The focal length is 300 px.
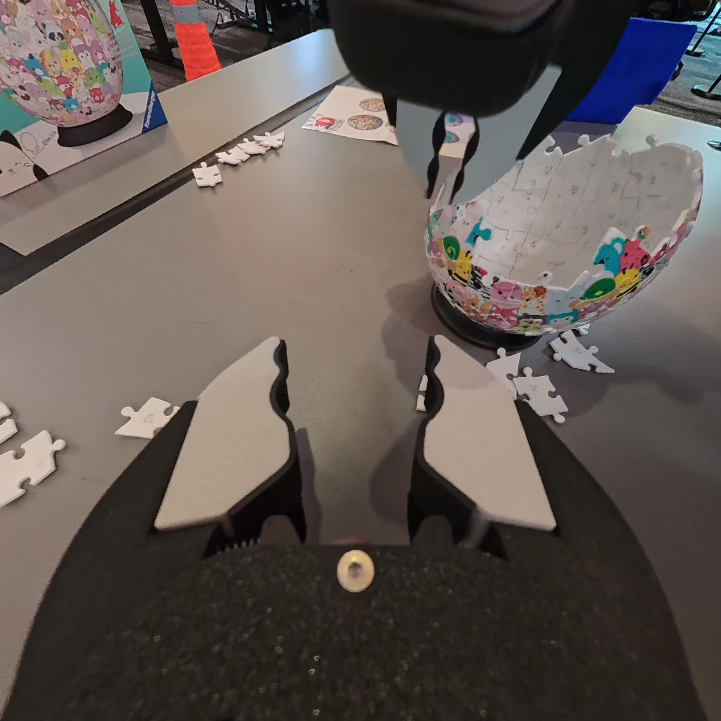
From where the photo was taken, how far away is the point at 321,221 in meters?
0.28

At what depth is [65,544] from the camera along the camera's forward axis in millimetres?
143

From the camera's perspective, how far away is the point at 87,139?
303 millimetres

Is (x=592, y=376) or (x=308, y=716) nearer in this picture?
(x=308, y=716)

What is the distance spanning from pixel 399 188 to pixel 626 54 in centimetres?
34.7

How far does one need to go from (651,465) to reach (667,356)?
0.10m

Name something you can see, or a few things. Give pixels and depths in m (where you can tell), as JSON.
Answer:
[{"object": "puzzle box", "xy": [66, 82], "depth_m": 0.273}, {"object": "orange cone", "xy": [195, 37], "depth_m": 1.335}, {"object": "printed sheet", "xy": [347, 117], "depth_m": 0.397}, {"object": "puzzle ball", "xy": [561, 249], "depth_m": 0.193}, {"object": "grey counter", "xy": [242, 249], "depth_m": 0.255}, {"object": "black stand", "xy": [480, 331]}]

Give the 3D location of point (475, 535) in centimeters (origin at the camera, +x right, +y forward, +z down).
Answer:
(2.4, 6.4, 3.7)

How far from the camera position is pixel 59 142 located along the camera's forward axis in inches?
11.26

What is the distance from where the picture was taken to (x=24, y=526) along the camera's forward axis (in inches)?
5.73

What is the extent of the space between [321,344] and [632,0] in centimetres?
19.1

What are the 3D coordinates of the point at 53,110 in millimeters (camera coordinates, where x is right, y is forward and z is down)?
(-277, 273, -226)

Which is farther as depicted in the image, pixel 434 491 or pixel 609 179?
pixel 609 179

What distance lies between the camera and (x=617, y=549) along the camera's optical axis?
0.06m

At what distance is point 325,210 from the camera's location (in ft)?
0.95

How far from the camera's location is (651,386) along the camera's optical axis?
21.0cm

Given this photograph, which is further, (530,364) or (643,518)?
(530,364)

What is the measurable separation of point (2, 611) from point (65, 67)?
1.334 feet
